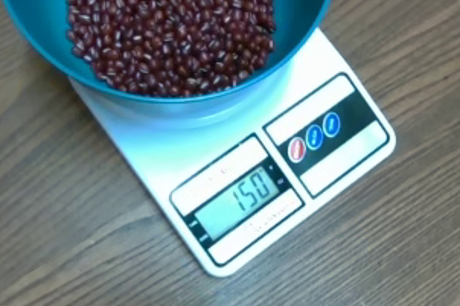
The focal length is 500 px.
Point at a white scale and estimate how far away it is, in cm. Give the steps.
Position in the image: (242, 162)
Edges: (144, 183), (334, 48)
Span in the image = √((334 - 144)² + (183 - 48)²) = 233 px
Physical span ≈ 15.0 cm
Depth = focal length · physical span / span in the image = 500 · 15.0 / 233 = 32.2 cm
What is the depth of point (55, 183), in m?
0.314
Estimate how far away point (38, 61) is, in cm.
32.8
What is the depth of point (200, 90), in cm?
27.8
